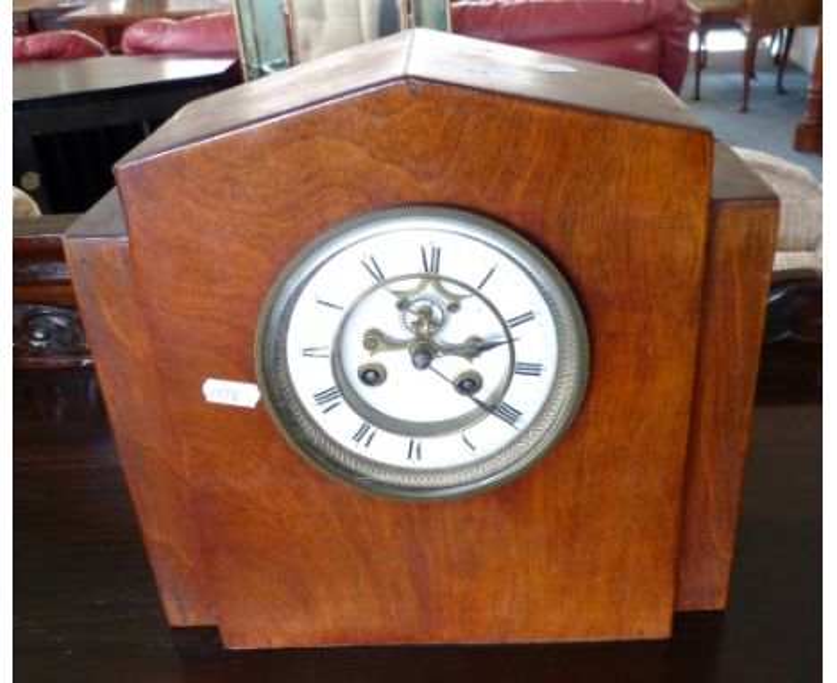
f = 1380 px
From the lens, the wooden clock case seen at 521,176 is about fifty-five centimetres away.
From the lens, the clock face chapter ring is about fifty-nine centimetres away.
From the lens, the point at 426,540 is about sixty-three centimetres away.
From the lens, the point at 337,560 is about sixty-four centimetres away.
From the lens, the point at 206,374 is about sixty centimetres away.
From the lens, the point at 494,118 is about fifty-four centimetres away.
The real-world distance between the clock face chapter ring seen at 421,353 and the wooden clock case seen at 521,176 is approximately nine centimetres.
